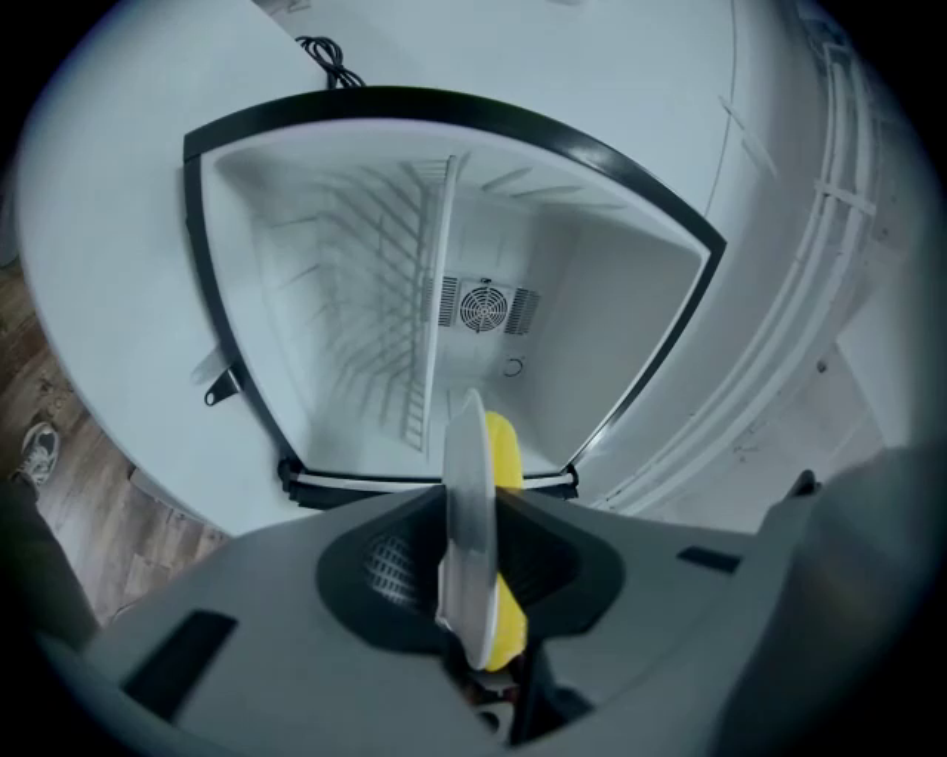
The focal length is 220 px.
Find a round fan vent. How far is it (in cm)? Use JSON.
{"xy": [481, 306], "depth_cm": 36.1}
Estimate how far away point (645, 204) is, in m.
0.112
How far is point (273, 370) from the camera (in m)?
0.189
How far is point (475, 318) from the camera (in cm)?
37.6
